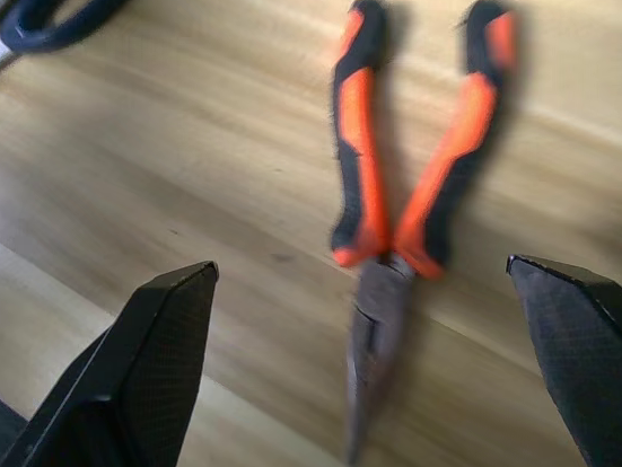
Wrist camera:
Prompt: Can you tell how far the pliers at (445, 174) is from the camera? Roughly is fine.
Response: Approximately 5 in

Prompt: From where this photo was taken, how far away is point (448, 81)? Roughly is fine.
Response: Approximately 6 in

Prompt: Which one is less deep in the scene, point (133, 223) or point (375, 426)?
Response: Point (375, 426)

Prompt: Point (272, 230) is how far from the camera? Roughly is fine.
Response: Approximately 6 in

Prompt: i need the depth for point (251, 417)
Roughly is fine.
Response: Approximately 6 in

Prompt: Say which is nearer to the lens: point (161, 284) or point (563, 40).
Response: Point (161, 284)

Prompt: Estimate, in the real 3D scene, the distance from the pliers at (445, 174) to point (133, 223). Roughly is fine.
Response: Approximately 5 in

